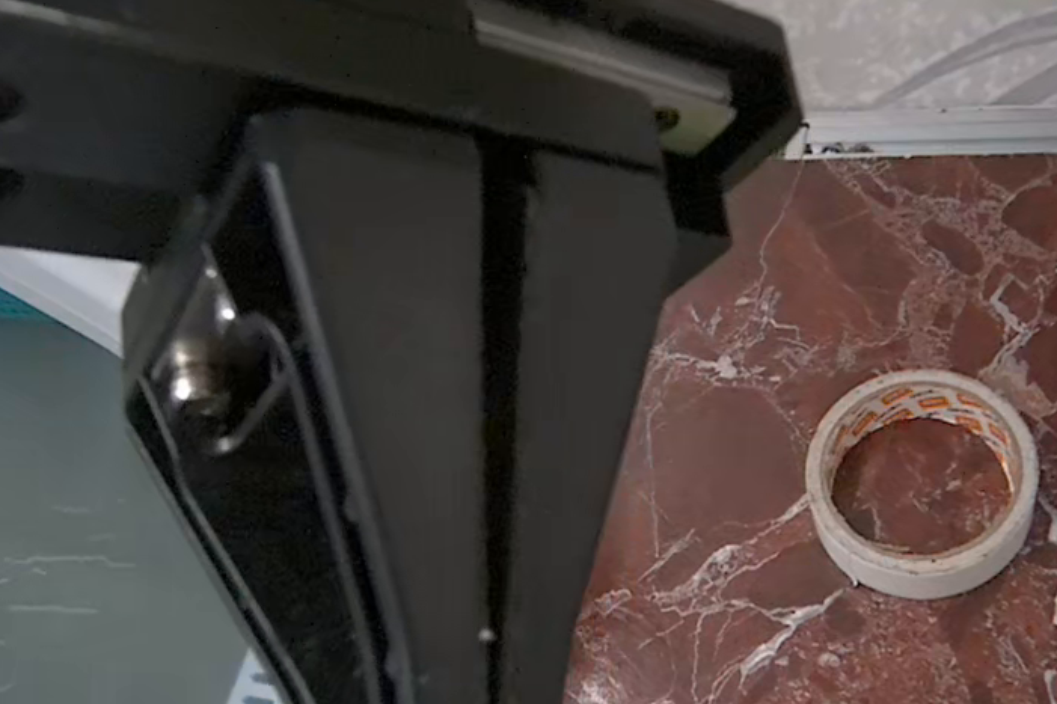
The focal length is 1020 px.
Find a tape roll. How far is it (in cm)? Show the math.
Position in the image: (914, 391)
Opposite edges: (921, 370), (921, 599)
Size in the image = 599 − 370 = 229 px
Real size ≈ 9.8 cm
Distance = focal length × real size ÷ size in the image = 1020 × 9.8 ÷ 229 = 43.7 cm
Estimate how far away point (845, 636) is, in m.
0.428
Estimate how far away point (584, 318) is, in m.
0.109
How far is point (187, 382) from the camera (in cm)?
12.1
